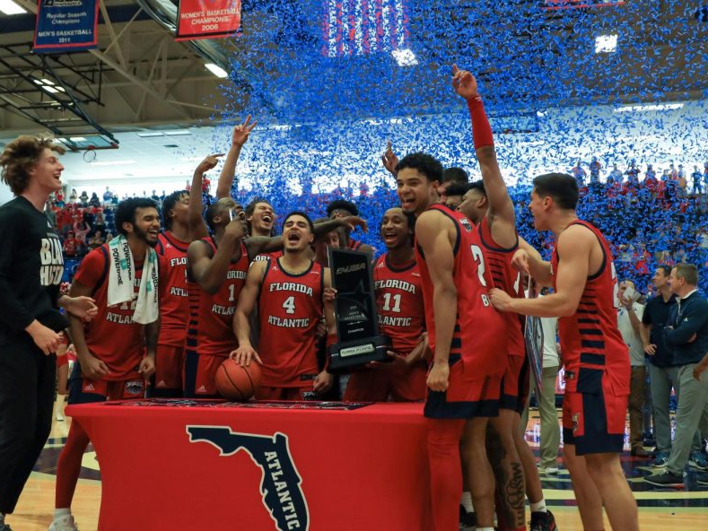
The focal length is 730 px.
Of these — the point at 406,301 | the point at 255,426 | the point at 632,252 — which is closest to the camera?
the point at 255,426

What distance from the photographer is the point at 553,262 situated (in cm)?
360

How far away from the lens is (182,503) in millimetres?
3605

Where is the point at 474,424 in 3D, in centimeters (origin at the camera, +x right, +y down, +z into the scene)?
(58, 77, 354)

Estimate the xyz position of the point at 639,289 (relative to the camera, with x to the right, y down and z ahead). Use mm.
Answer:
(3830, 319, 9890)

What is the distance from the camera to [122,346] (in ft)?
14.4

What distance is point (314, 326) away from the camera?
4.56m

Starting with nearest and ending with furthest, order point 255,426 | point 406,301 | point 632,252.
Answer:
point 255,426, point 406,301, point 632,252

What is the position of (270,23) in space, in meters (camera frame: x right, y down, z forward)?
(-1.31, -3.81, 11.49)

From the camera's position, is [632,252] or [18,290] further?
[632,252]

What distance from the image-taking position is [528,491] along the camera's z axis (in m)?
4.07

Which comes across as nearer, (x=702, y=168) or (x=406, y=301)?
(x=406, y=301)

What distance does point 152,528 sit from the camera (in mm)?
3643

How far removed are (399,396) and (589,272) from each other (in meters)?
1.52

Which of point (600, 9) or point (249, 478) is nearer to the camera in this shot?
point (249, 478)

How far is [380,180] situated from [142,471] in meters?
7.98

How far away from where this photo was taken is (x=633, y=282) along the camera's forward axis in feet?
32.4

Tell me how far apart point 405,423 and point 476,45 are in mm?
8298

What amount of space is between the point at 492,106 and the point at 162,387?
719cm

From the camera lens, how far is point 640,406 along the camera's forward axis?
25.8 ft

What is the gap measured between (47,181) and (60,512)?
181cm

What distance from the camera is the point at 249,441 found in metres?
3.53

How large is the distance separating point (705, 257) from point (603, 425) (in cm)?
734
